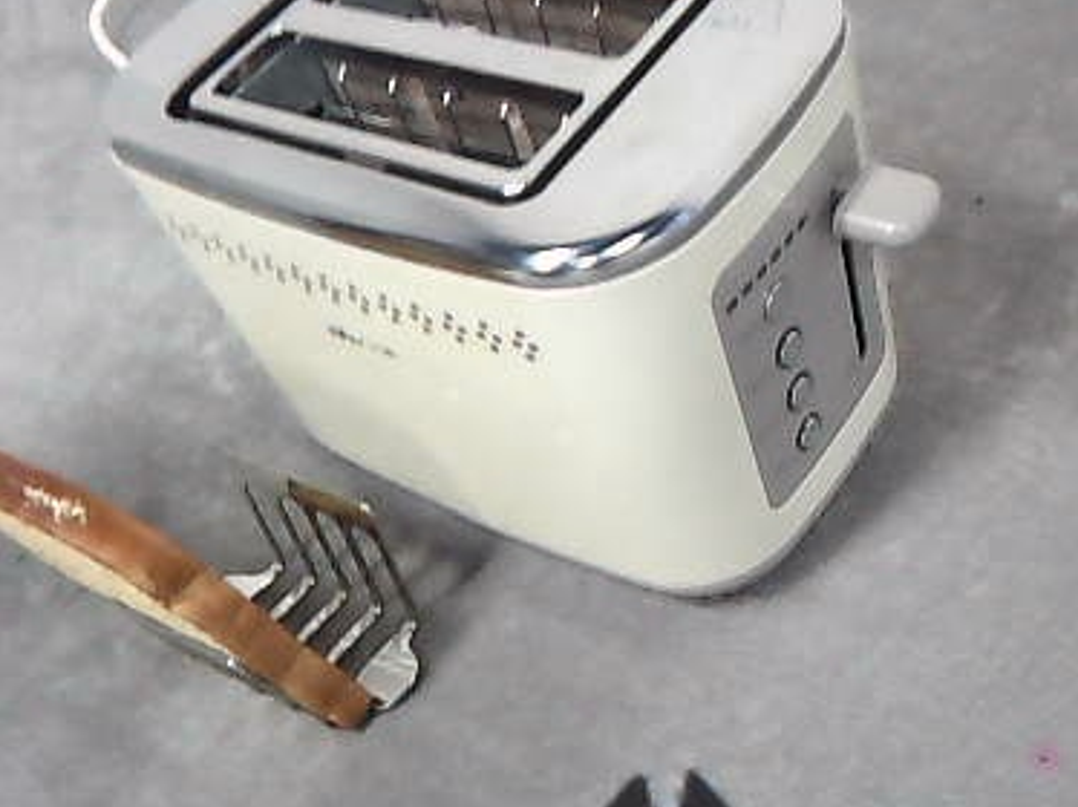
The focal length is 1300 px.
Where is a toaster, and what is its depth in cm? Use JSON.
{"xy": [557, 246], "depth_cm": 34.8}
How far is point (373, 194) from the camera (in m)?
0.380
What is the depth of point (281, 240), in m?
0.411
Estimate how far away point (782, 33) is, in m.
0.377
